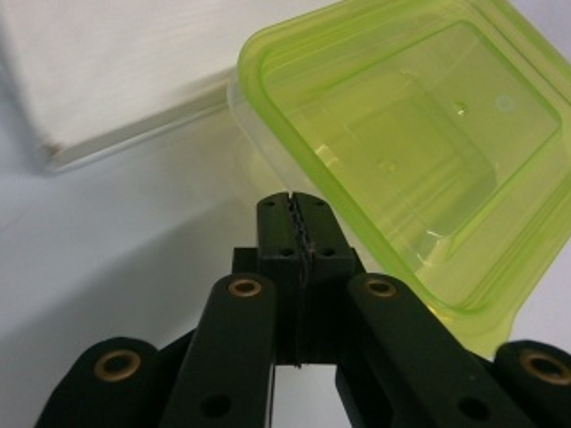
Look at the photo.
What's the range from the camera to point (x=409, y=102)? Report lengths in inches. Approximately 7.9 inches.
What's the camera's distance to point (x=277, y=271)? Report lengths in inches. The depth is 3.1 inches.
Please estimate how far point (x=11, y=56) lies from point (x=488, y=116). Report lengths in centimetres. Close to 21.7 centimetres.
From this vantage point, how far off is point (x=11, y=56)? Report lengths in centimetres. Its depth is about 12.4 centimetres.
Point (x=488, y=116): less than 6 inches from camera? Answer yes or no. no
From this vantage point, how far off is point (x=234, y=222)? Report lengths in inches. The camera is 5.8 inches from point (x=234, y=222).
